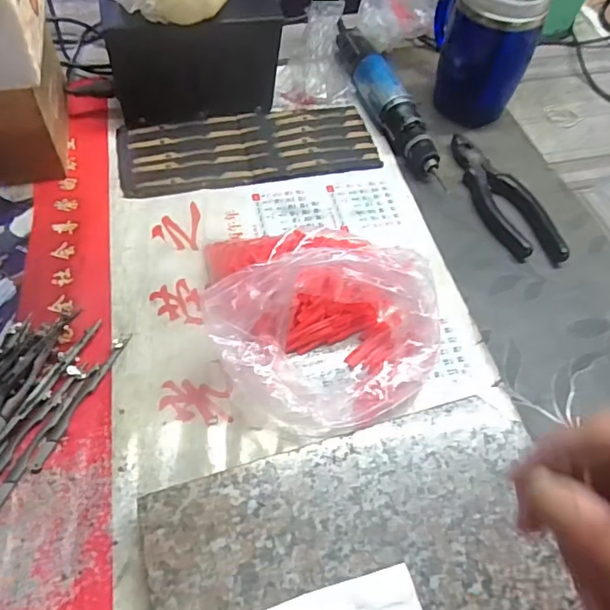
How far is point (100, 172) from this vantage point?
1.596ft

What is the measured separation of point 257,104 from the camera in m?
0.543

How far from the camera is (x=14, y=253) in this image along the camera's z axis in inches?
16.85

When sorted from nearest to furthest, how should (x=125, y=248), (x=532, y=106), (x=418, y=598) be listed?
1. (x=418, y=598)
2. (x=125, y=248)
3. (x=532, y=106)

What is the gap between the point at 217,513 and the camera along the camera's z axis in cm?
29.7

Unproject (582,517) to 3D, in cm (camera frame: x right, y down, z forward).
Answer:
(9.4, 7.2, 17.8)

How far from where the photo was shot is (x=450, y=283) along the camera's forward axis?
435 mm

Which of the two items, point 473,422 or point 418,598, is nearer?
point 418,598

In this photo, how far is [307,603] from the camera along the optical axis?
27.0 cm

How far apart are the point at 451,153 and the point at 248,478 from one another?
0.385 metres

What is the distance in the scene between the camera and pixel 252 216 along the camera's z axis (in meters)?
0.468

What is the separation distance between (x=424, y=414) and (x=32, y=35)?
386 mm

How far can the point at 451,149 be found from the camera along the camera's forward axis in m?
0.536

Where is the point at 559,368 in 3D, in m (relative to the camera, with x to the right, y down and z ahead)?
(0.192, 0.048, 0.396)

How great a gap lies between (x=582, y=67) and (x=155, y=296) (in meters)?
0.577

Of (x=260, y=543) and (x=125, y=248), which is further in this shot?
(x=125, y=248)

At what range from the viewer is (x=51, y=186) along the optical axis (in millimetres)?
474

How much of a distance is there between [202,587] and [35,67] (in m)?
0.373

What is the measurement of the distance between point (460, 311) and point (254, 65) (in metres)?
0.314

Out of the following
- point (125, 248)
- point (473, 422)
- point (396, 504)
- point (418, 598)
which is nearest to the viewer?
point (418, 598)

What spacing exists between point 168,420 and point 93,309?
113 mm

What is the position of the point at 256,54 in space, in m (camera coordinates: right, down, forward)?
(-0.047, -0.244, 0.509)

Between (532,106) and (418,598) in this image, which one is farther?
(532,106)
